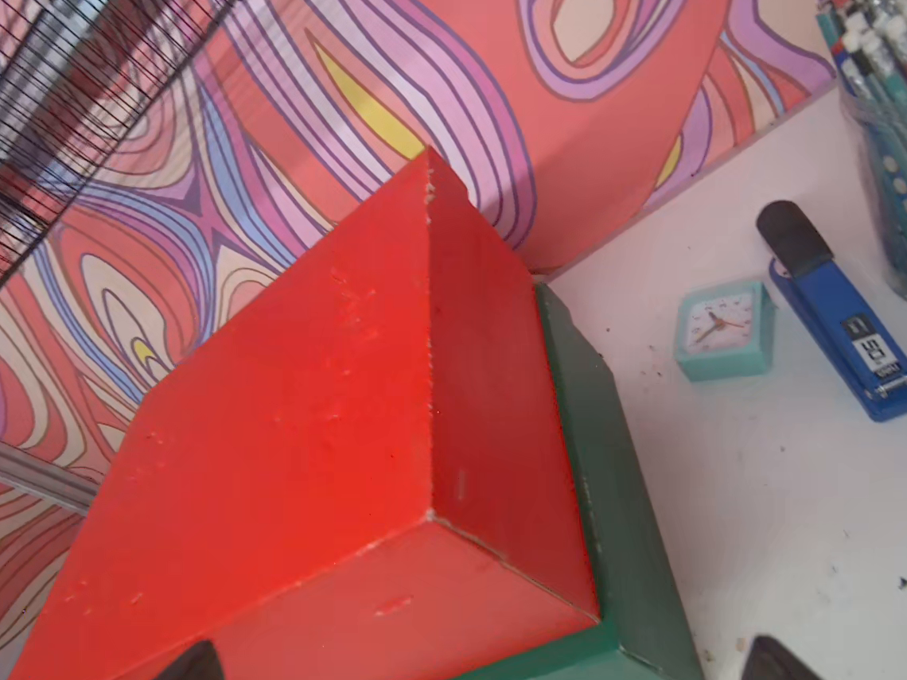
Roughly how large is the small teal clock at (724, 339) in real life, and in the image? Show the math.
Real size ≈ 7.0 cm
Edges: (719, 286), (729, 376)
Size in pixels = sqrt((729 - 719)^2 + (376 - 286)^2) = 91 px
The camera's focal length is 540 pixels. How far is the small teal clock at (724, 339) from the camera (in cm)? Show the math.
Distance from the camera = focal length * real size / size in pixels = 540 * 7.0 / 91 = 41.5 cm
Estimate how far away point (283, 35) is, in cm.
46.6
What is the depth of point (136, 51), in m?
0.46
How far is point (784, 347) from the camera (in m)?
0.39
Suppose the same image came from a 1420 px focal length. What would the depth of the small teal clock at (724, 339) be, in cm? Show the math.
Distance from the camera = focal length * real size / size in pixels = 1420 * 7.0 / 91 = 109.2 cm
